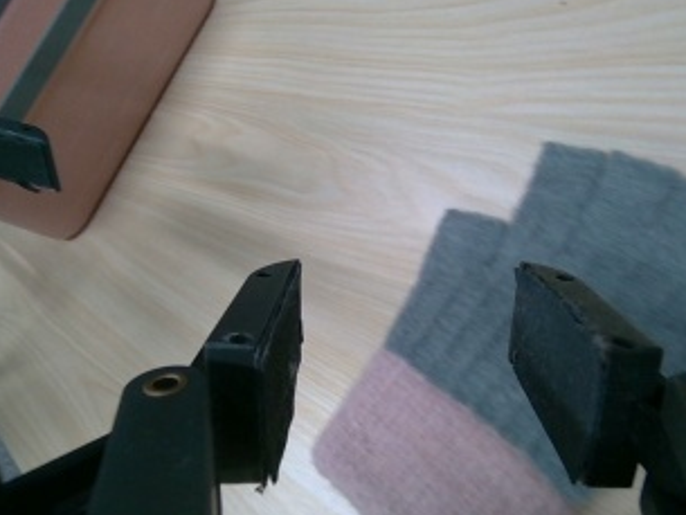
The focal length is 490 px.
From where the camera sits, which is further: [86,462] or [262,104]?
[262,104]

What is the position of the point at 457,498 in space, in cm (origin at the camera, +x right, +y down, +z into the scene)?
(3.6, 7.6, 15.2)

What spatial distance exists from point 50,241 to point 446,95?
35.5 centimetres

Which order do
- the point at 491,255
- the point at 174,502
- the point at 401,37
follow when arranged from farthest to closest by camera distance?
the point at 401,37 > the point at 491,255 > the point at 174,502

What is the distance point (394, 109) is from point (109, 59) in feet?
0.763

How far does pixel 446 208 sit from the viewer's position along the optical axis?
8.47 inches

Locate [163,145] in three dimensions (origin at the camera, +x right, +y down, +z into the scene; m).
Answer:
(-0.135, -0.085, 0.372)

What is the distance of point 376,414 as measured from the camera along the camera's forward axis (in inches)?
6.97

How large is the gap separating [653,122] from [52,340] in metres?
0.389

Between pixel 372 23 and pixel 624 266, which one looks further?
pixel 372 23

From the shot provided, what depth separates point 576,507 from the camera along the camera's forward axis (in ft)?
0.455

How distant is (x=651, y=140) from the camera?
6.95 inches

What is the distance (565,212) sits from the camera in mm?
175

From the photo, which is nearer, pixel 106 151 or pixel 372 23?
pixel 372 23

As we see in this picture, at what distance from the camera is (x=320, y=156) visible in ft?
0.895

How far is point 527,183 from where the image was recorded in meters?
0.198

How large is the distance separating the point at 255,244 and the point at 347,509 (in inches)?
5.72

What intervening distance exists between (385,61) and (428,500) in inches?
8.68

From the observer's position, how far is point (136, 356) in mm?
297

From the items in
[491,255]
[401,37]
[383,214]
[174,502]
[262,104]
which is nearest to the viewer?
[174,502]

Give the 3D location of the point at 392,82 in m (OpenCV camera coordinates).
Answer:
(0.027, -0.095, 0.263)

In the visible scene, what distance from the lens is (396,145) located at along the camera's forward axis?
0.245 metres

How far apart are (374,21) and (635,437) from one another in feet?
0.918
